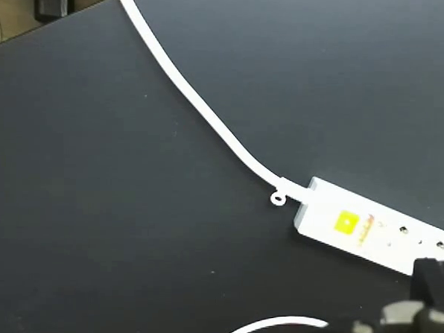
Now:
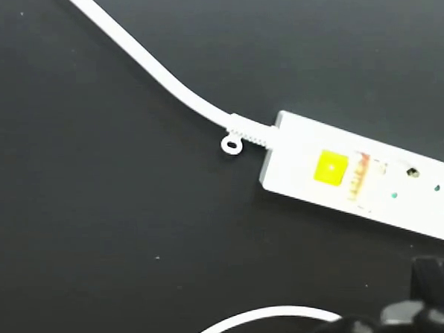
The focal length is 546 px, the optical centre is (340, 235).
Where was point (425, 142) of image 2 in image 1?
[413, 207]
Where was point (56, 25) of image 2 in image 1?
[167, 105]
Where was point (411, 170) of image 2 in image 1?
[402, 227]
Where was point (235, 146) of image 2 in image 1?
[280, 200]
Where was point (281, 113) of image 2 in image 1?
[315, 179]
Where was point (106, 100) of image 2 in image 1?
[193, 158]
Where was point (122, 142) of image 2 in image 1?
[199, 188]
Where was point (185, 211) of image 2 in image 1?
[236, 240]
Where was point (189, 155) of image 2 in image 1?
[245, 201]
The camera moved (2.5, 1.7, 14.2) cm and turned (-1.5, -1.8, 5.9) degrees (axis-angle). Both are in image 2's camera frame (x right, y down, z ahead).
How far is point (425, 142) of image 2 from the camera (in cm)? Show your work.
Same point in image 1: (413, 207)
Lens distortion: small
With the camera's turn undone = (413, 207) rotated by (1.5, 1.8, -5.9) degrees = (427, 184)
Shift in y = 184 - 142 = 42 px
Pixels from centre = 184 - 235 = -51 px
Depth = (focal length × move down - pixels from centre × move ahead) / shift = (546 × 1.7 - (-51) × 14.2) / 42 = (928.2 - (-724.2)) / 42 = 1652.4 / 42 = 39.3 cm
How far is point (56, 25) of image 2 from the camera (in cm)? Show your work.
Same point in image 1: (167, 105)
Lens distortion: small
With the camera's turn undone = (167, 105) rotated by (1.5, 1.8, -5.9) degrees = (172, 109)
Shift in x = 172 - 56 = 116 px
Pixels from centre = 172 - 340 = -168 px
Depth = (focal length × move right - pixels from centre × move ahead) / shift = (546 × 2.5 - (-168) × 14.2) / 116 = (1365 - (-2385.6)) / 116 = 3750.6 / 116 = 32.3 cm
